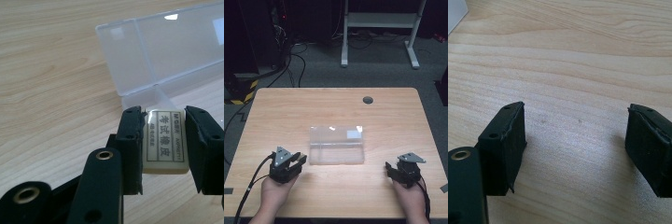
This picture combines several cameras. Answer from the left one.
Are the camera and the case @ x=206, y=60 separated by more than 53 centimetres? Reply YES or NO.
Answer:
NO
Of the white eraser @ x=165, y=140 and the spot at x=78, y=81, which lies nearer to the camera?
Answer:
the white eraser @ x=165, y=140
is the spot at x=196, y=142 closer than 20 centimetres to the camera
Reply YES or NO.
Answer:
YES
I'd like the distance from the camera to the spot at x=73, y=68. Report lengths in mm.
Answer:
268 millimetres
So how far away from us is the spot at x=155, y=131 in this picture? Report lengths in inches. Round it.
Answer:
4 inches
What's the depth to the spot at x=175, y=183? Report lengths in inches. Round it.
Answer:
6 inches
